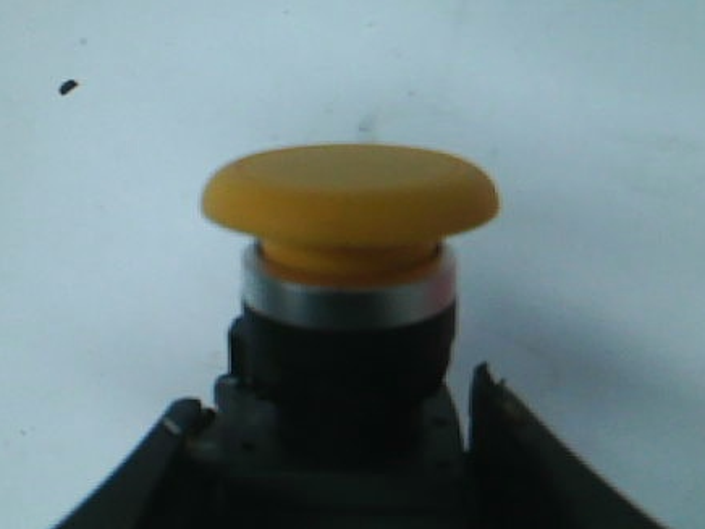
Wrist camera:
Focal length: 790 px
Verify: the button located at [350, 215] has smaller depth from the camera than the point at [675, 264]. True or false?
True
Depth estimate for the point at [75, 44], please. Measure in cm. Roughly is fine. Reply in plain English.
The camera sees the point at [75, 44] at a depth of 24 cm.
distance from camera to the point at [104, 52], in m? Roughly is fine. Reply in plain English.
The distance between the lens and the point at [104, 52] is 0.24 m.
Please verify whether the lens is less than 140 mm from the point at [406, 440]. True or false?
True
